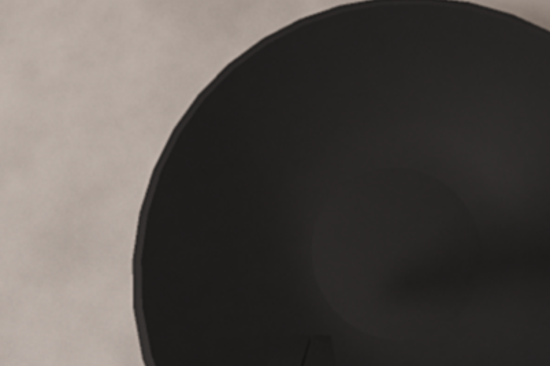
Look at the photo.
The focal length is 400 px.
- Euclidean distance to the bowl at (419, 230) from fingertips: 0.07 meters
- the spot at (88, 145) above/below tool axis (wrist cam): up 0.07 meters
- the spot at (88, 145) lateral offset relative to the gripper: left 0.12 meters
